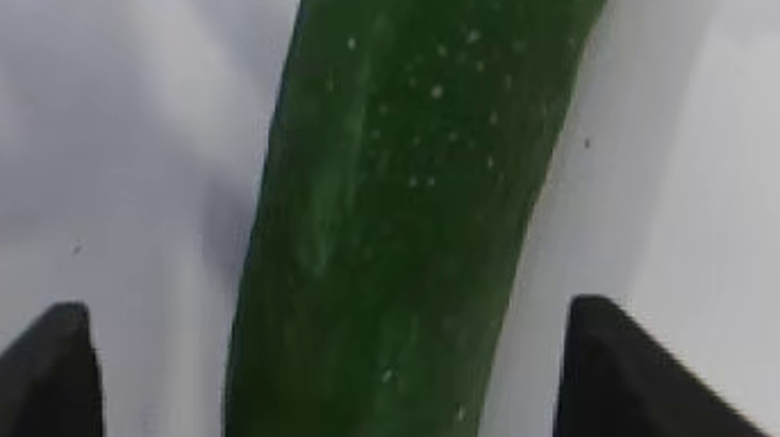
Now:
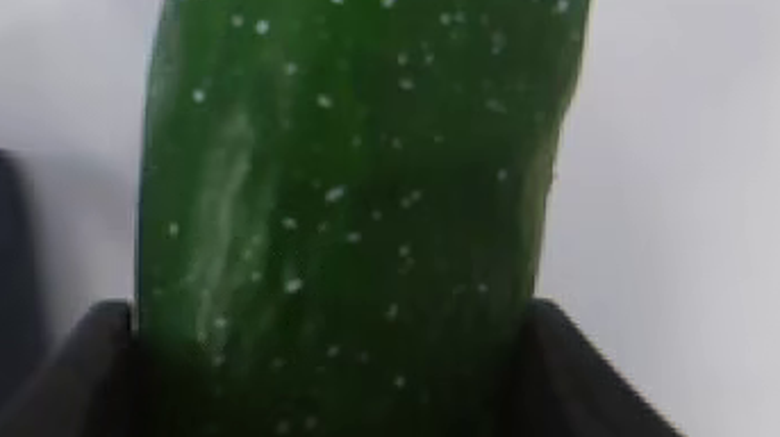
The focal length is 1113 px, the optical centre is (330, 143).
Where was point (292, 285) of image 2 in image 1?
moved
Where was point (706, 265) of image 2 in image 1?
[671, 56]
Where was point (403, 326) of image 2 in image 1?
moved
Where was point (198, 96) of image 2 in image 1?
moved
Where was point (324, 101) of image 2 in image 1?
moved
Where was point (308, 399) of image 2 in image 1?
moved
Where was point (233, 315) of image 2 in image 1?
moved
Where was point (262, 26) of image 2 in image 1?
moved
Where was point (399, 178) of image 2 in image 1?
moved
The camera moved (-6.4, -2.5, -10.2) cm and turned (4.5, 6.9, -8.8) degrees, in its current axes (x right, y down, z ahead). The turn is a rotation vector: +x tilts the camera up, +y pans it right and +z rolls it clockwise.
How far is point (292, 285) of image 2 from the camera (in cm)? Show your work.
Same point in image 1: it moved, so can't triangulate
Depth by eye ≈ 9.8 cm
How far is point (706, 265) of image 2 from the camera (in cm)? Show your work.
Same point in image 1: (671, 56)
Lens distortion: small
Without the rotation = (671, 56) rotated by (-4.5, -6.9, 8.8) degrees = (531, 186)
Parallax in x = 531 - 706 = -175 px
Pixels from centre = 531 - 330 = 201 px
Depth = (focal length × move right - pixels from centre × move ahead) / parallax = (1113 × (-6.4) - 201 × (-10.2)) / (-175) = (-7123.2 - (-2050.2)) / (-175) = -5073 / (-175) = 29.0 cm
